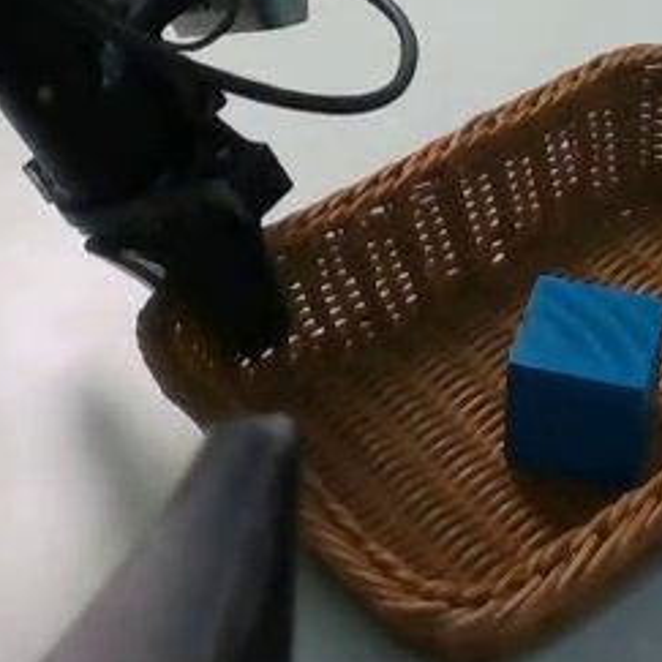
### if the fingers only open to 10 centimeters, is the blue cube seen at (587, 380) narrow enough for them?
Yes.

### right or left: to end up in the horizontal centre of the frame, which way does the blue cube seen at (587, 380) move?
Left.

